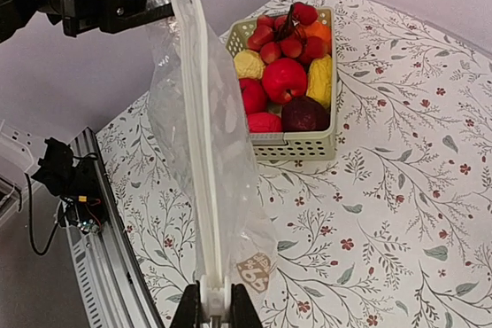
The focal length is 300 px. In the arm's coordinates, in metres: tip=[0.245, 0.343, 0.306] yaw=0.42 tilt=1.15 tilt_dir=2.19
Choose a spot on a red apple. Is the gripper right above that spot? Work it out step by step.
Red apple: pixel (284, 80)
Where the gripper would land: (216, 295)
Error right in the picture ≈ 0.022 m
Error up in the picture ≈ 0.346 m
Picture right, in the arm's axes = (cos(yaw), sin(yaw)) = (cos(0.42), sin(0.42)) = (0.913, 0.408)
Picture up, in the arm's axes = (-sin(yaw), cos(yaw)) = (-0.408, 0.913)
Move = error right × picture right + error up × picture up = 0.022 × (0.913, 0.408) + 0.346 × (-0.408, 0.913) = (-0.121, 0.325) m
Target = tip + move = (0.245, 0.343) + (-0.121, 0.325) = (0.124, 0.668) m
Length of the move = √((-0.121)² + 0.325²) = 0.347 m
Lined up (within 0.02 m)? 0.347 ≥ 0.02, so no
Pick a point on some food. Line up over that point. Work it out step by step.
Food: pixel (303, 113)
Where the gripper would land: (216, 295)
Error right in the picture ≈ 0.036 m
Error up in the picture ≈ 0.262 m
Picture right, in the arm's axes = (cos(yaw), sin(yaw)) = (cos(0.42), sin(0.42)) = (0.913, 0.408)
Picture up, in the arm's axes = (-sin(yaw), cos(yaw)) = (-0.408, 0.913)
Move = error right × picture right + error up × picture up = 0.036 × (0.913, 0.408) + 0.262 × (-0.408, 0.913) = (-0.074, 0.254) m
Target = tip + move = (0.245, 0.343) + (-0.074, 0.254) = (0.171, 0.597) m
Length of the move = √((-0.074)² + 0.254²) = 0.265 m
Already lined up (within 0.02 m)? 0.265 ≥ 0.02, so no
